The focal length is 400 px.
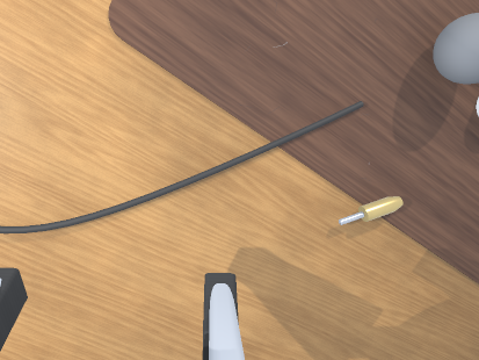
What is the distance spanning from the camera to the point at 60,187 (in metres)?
0.220

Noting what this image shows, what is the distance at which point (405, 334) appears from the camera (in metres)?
0.314

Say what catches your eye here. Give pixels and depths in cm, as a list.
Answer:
- ball (473, 47): 24.4 cm
- plug (375, 209): 27.4 cm

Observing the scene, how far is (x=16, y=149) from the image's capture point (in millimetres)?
210

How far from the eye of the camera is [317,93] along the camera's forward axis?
0.259 m

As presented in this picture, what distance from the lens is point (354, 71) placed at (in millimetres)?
264

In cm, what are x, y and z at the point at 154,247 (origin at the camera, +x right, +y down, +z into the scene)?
(-5.3, 4.2, 24.3)

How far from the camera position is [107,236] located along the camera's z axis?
0.233 m

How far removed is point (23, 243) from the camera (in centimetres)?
21.9

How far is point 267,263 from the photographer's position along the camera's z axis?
26.9 centimetres

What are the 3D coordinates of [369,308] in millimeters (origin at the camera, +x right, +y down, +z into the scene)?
(93, 93, 300)
